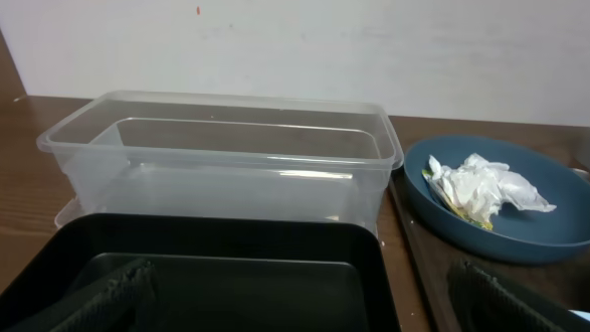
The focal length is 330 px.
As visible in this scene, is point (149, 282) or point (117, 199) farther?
point (117, 199)

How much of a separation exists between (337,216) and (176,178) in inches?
6.01

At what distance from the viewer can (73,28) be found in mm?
570

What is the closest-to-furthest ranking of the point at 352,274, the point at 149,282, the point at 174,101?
the point at 149,282 < the point at 352,274 < the point at 174,101

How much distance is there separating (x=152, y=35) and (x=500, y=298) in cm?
63.1

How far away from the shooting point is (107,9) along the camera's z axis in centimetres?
55.0

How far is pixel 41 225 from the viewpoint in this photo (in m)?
0.34

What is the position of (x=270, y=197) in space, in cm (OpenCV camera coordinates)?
(-2.2, 2.9, 29.8)

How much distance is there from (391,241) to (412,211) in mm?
56

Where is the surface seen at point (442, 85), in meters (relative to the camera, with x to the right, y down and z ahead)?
(0.267, -0.146, 0.579)

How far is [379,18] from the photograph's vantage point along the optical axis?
0.53 metres

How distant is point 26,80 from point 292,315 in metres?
0.69

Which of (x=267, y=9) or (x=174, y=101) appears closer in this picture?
(x=174, y=101)

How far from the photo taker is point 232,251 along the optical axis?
308mm

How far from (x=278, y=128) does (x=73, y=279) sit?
0.25m

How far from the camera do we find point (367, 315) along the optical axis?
262 mm

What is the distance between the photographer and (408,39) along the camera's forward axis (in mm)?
543

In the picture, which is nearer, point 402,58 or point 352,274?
point 352,274

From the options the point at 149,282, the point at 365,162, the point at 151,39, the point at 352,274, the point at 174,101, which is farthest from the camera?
the point at 151,39

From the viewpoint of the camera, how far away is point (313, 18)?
53.7cm

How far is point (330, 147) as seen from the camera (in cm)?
40.4

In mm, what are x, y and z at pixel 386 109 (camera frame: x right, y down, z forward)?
(172, -107, 609)

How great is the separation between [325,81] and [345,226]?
36.5 cm
